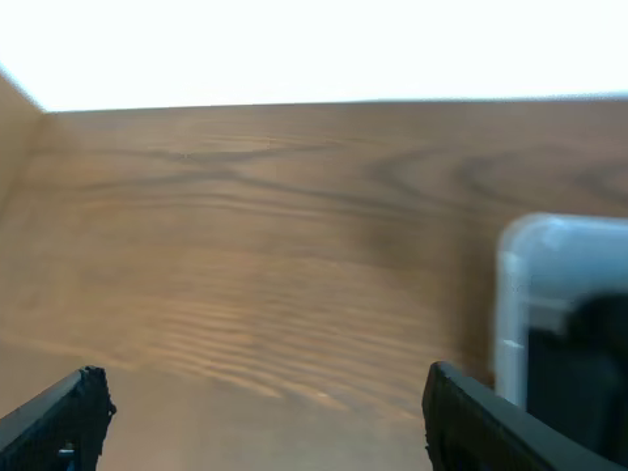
If I'm looking through this camera, how far away is the container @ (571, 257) in millimetres?
300
Tell me the sideways distance I'd have to cover to line up with the container. In millimetres, please. Use signs: + is right.
+225
